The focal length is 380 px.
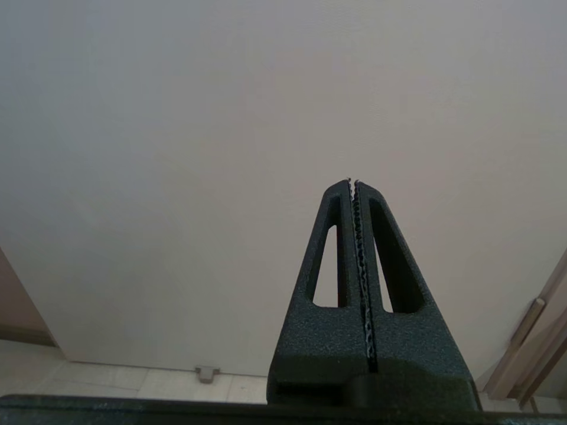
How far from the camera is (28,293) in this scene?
777 mm

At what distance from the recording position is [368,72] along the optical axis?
1.395 feet

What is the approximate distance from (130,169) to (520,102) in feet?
1.68

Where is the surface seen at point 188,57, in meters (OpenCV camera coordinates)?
(-0.109, -0.179, 0.449)

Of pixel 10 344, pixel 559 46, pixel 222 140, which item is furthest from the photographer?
pixel 10 344

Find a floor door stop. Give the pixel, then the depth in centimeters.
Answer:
[207,373], 81.4 centimeters

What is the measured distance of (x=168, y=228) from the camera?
1.996 feet

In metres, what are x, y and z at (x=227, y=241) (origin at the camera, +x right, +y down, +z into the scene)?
(-0.086, 0.046, 0.608)

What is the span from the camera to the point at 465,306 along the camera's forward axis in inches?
24.56

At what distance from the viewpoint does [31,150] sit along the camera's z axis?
1.832 ft

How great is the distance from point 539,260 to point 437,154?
0.26 meters

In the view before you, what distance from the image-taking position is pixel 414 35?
0.40 m

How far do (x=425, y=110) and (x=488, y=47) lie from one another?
9.1cm

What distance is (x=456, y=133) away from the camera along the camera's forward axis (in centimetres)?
44.9

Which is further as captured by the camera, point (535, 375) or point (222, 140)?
point (535, 375)

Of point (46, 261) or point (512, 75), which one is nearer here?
point (512, 75)

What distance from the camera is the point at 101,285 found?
0.72m

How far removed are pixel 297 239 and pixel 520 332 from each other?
0.45 m
